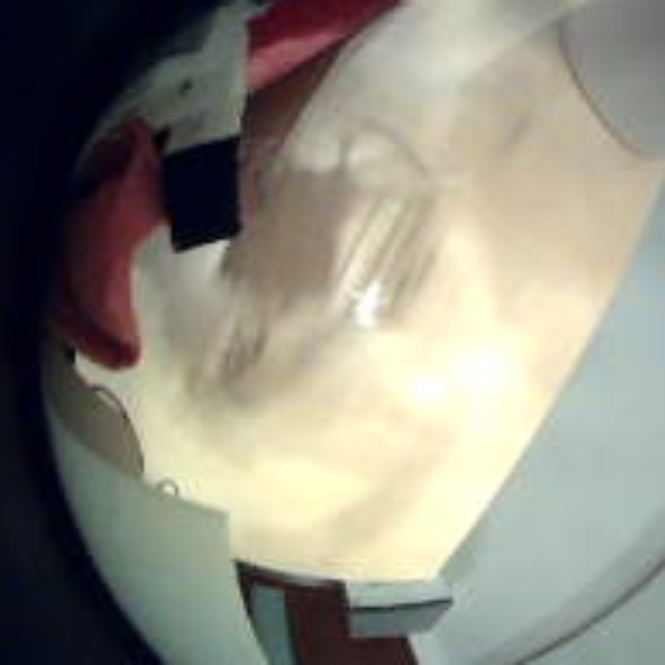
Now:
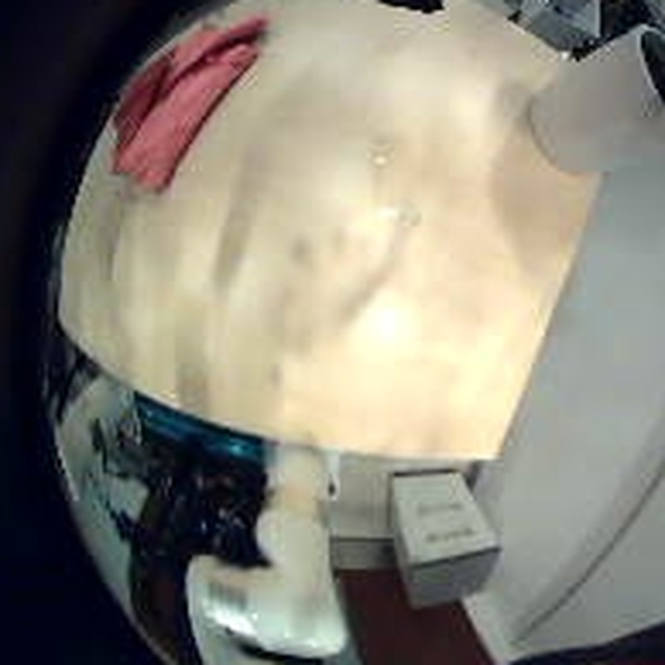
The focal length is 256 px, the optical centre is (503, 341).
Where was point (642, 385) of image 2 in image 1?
[651, 465]
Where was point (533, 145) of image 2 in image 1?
[564, 77]
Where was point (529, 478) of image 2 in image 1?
[495, 535]
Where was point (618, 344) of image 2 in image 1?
[628, 405]
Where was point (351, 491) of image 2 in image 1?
hidden
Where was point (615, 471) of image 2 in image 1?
[598, 558]
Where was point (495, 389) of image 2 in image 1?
[435, 518]
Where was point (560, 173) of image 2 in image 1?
[609, 141]
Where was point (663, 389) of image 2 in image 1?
out of view
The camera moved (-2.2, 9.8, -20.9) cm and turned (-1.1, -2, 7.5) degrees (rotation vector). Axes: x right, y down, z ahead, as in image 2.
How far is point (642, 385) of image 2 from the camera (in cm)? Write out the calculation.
Match in image 1: (651, 465)
Lens distortion: too large to triangulate
Depth ≈ 71.2 cm
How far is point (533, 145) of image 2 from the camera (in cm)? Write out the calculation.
Match in image 1: (564, 77)
Lens distortion: too large to triangulate
Depth ≈ 33.9 cm
